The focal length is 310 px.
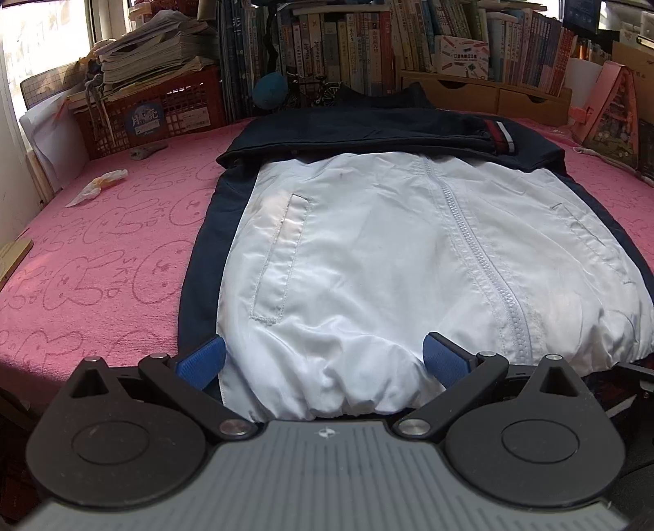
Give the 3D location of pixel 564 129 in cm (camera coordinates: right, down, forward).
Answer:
(56.9, -32.2, 51.0)

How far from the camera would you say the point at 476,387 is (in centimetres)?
7.3

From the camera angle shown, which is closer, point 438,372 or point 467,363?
point 467,363

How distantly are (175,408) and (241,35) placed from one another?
24.64 inches

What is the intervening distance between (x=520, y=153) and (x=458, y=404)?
44.4 centimetres

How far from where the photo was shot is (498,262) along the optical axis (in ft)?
0.641

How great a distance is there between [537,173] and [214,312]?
15.95 inches

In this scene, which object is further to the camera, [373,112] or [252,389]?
[373,112]

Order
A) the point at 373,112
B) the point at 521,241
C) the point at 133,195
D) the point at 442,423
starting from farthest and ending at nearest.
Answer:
the point at 373,112, the point at 133,195, the point at 521,241, the point at 442,423

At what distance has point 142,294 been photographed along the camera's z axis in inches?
8.19

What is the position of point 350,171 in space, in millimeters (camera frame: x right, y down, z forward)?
(25, -92, 294)

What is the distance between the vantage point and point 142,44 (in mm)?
394

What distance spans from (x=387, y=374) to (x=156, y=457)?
113 mm

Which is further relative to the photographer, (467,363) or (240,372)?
(240,372)

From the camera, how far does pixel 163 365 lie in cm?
8.3

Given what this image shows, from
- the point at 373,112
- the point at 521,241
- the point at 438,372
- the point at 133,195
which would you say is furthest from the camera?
the point at 373,112

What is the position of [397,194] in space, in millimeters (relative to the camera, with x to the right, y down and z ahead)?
(65, -63, 268)

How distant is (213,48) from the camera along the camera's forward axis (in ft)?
1.538

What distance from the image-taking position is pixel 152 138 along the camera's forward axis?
1.791 ft

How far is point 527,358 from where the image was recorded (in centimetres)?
13.7

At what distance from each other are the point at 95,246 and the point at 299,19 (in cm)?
55.3

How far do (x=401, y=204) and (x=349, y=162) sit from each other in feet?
0.271

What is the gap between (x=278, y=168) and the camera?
0.317 meters
